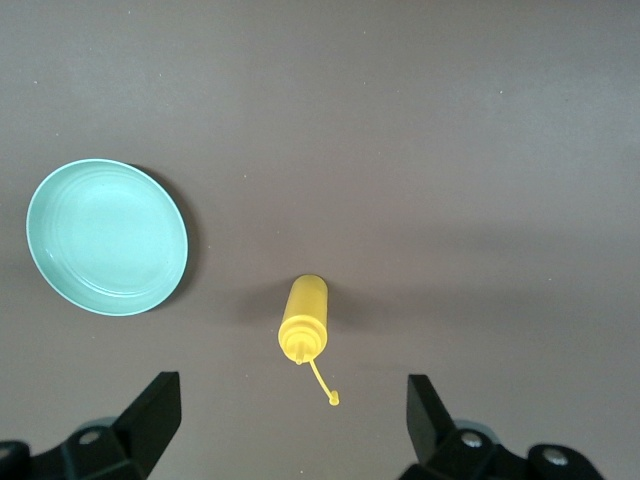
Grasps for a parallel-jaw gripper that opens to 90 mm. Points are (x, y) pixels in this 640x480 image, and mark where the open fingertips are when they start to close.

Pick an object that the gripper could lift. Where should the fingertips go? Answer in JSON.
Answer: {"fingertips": [[269, 324], [336, 333]]}

